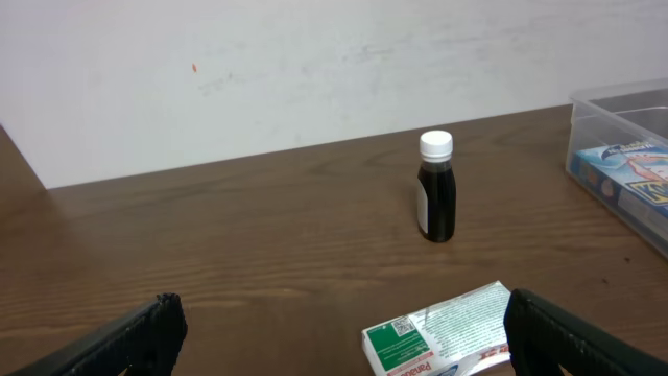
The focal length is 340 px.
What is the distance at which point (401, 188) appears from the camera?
0.457 m

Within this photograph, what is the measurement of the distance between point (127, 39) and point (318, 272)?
1.525 feet

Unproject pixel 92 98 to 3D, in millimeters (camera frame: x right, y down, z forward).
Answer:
(-404, -150, 556)

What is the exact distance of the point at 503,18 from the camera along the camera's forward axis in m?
0.522

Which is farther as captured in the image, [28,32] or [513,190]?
[28,32]

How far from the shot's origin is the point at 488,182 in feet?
1.436

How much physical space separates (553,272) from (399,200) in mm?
185

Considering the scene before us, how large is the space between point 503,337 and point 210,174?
19.65 inches

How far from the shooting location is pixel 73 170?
622mm

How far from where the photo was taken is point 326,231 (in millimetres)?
404

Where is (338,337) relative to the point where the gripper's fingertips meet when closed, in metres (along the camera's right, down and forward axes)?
(0.003, 0.090, 0.185)

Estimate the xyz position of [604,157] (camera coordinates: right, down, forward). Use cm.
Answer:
(28.8, -3.4, 35.9)

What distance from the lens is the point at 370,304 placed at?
0.305 meters

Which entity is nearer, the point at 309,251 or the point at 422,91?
the point at 309,251

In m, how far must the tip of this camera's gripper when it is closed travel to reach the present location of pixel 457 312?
0.187

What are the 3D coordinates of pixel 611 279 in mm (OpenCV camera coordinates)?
(236, 77, 287)

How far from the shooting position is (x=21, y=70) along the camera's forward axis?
53.0cm

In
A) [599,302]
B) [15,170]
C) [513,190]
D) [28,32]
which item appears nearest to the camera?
[599,302]

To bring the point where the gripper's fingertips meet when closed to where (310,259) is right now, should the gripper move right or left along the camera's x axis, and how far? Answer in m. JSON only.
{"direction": "left", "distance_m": 0.027}

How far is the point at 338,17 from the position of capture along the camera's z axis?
1.677 feet

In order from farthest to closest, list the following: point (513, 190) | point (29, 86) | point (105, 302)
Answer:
1. point (29, 86)
2. point (513, 190)
3. point (105, 302)

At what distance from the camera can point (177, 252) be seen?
0.412 m

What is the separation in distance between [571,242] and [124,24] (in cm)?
64.8

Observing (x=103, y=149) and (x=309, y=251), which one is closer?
(x=309, y=251)

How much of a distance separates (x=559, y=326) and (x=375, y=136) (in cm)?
55.6

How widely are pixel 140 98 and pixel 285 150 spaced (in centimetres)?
25.4

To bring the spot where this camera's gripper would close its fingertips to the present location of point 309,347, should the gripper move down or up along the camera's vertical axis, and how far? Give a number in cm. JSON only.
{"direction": "down", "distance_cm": 9.6}
